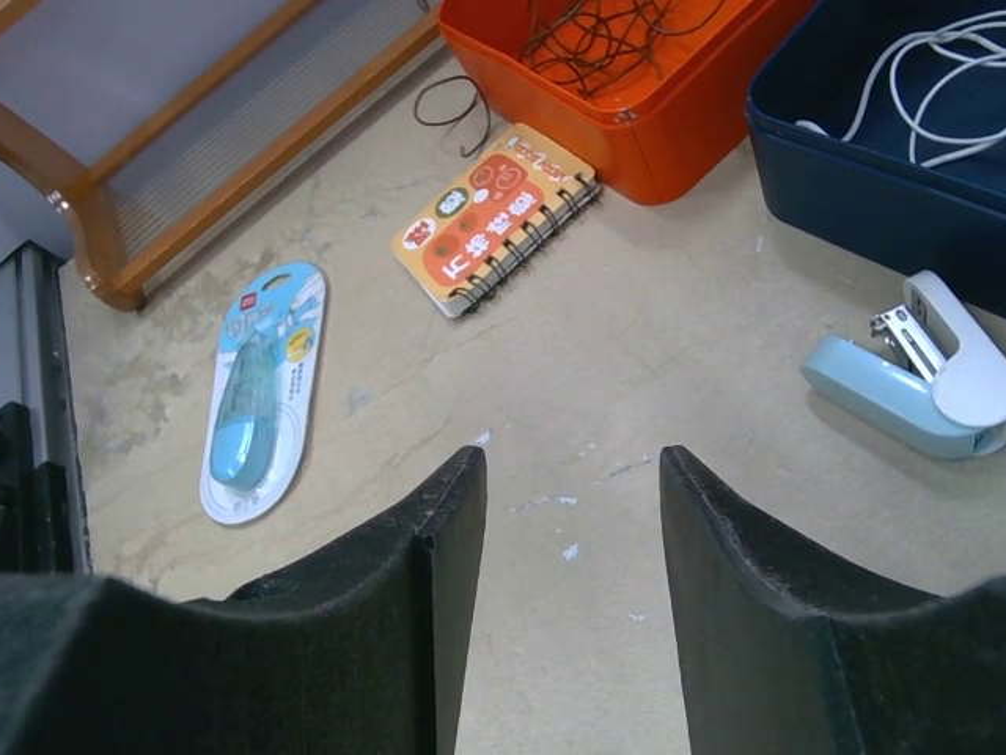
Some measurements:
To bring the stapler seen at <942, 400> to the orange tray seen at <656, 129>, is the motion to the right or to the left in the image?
left
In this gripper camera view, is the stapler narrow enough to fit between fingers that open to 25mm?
No.
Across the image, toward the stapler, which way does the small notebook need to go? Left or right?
right
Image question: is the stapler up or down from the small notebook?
down
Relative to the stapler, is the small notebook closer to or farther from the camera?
farther
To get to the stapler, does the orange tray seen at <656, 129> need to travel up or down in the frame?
down
